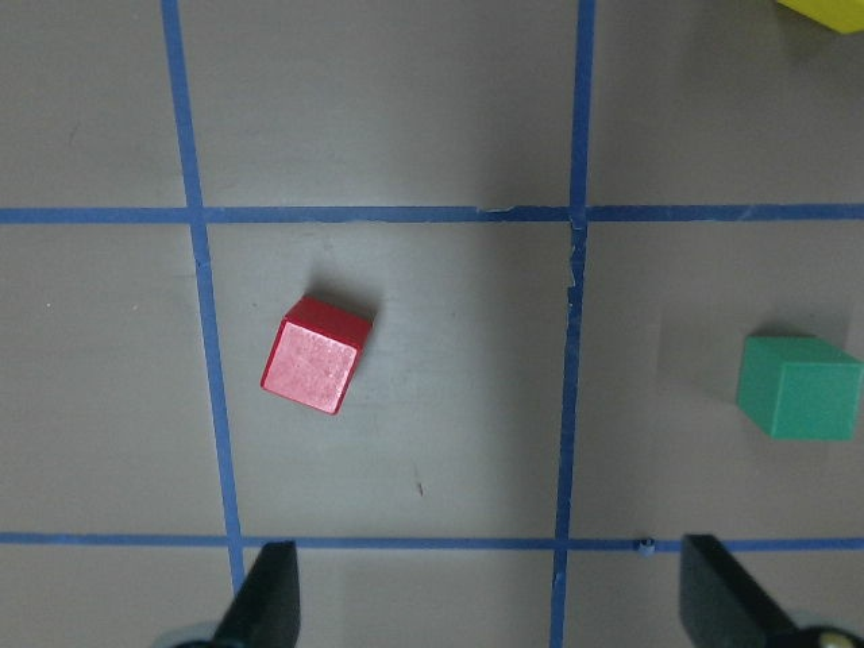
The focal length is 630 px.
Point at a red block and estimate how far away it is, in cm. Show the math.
Location: (319, 343)
Edges: (297, 401), (333, 306)
Apparent size = √((333 - 297)² + (401 - 306)²) = 102 px
True size ≈ 6.6 cm
Depth = focal length × true size / apparent size = 630 × 6.6 / 102 = 40.8 cm
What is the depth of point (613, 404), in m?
0.44
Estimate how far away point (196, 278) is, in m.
0.42
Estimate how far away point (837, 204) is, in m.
0.39
